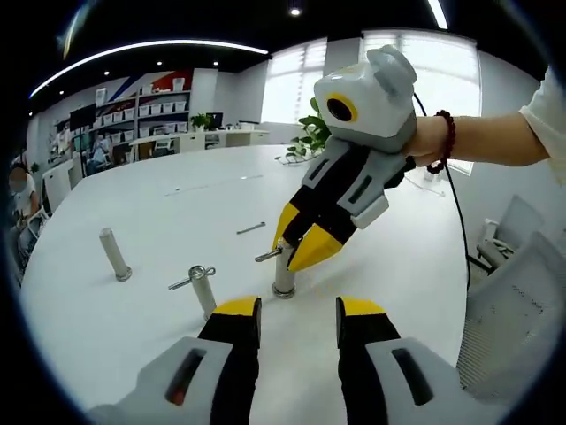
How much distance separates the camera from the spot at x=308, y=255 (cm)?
14.4 cm
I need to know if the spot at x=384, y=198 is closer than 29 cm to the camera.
yes
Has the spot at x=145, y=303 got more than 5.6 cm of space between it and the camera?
yes
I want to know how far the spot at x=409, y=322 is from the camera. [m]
0.154 m
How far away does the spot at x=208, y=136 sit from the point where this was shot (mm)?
3707 mm
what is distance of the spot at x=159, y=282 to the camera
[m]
0.162 m
